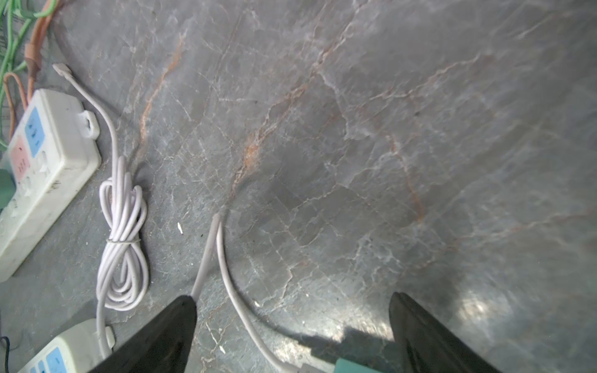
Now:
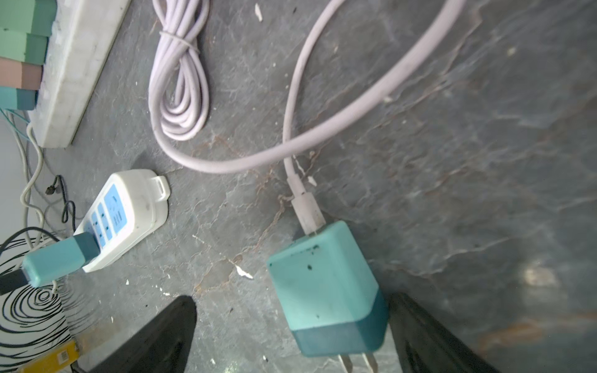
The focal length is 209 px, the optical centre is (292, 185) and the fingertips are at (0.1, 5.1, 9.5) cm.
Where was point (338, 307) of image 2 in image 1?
out of view
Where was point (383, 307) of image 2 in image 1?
out of view
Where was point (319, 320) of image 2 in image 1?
out of view
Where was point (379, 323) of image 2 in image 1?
out of view
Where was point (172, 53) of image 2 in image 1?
[116, 254]
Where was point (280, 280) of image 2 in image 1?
out of view
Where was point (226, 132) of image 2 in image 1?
[161, 301]
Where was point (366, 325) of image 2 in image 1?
out of view
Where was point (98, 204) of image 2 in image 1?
[39, 362]
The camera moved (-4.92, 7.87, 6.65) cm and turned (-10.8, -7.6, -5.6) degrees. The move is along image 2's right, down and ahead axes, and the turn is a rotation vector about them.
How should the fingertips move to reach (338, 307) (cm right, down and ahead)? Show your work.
In image 1: out of view, so can't triangulate
Estimated depth ≈ 8.3 cm
Right of the camera ≈ 1.8 cm
Down from the camera ≈ 4.5 cm
Offset = (right, down, depth) - fingertips = (1.8, 4.5, 8.3) - (0.1, 5.1, 9.5) = (1.7, -0.6, -1.2) cm
Between the fingers? maybe
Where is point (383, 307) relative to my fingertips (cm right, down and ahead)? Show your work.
In image 1: out of view, so can't triangulate
Estimated depth ≈ 9.3 cm
Right of the camera ≈ 4.1 cm
Down from the camera ≈ 5.1 cm
Offset = (right, down, depth) - fingertips = (4.1, 5.1, 9.3) - (0.1, 5.1, 9.5) = (4.0, 0.0, -0.2) cm
Between the fingers? maybe
